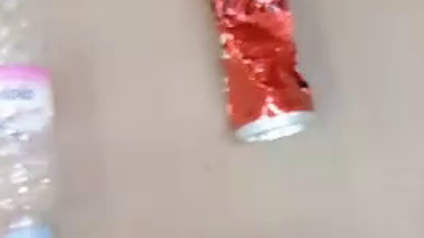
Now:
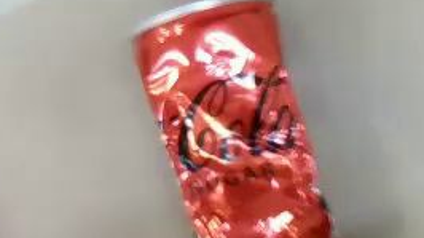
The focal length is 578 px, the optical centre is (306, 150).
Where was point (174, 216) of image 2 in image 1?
[203, 63]
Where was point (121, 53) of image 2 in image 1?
out of view
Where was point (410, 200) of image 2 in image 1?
[335, 65]
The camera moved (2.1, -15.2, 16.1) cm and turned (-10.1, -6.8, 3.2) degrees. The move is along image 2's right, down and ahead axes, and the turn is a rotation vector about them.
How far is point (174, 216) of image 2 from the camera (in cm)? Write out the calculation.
In image 1: (203, 63)
Lens distortion: small
With the camera's turn undone = (203, 63) rotated by (10.1, 6.8, -3.2) degrees = (262, -39)
Shift in y = -39 - 216 = -255 px
Pixels from centre = -39 - 150 = -189 px
Depth = (focal length * move down - pixels from centre * move ahead) / shift = (578 * (-15.2) - (-189) * 16.1) / (-255) = (-8785.6 - (-3042.9)) / (-255) = -5742.7 / (-255) = 22.5 cm
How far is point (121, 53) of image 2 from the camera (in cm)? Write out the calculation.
In image 1: out of view, so can't triangulate
Depth ~ 22.0 cm
